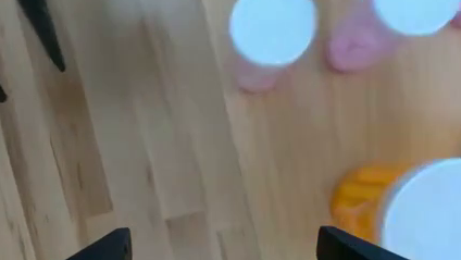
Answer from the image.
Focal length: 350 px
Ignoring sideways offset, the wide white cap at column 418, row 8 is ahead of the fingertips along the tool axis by 22 mm.
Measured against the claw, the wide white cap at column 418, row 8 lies right.
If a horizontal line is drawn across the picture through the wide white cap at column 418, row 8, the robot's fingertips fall below it.
